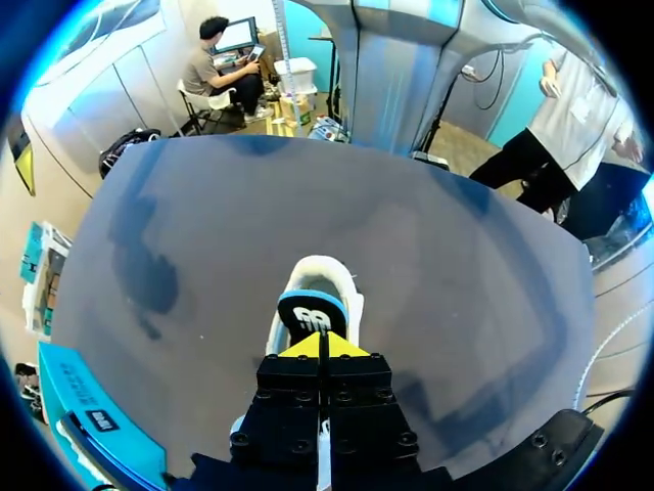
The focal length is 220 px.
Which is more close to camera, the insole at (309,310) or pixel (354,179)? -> insole at (309,310)
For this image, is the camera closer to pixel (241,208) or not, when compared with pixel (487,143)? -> yep
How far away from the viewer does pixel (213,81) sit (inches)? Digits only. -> 42.5
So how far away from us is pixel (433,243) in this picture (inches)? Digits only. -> 11.8
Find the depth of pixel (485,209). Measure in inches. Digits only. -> 12.9
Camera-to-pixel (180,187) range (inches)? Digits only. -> 14.2
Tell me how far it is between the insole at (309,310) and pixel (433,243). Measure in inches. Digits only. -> 9.1
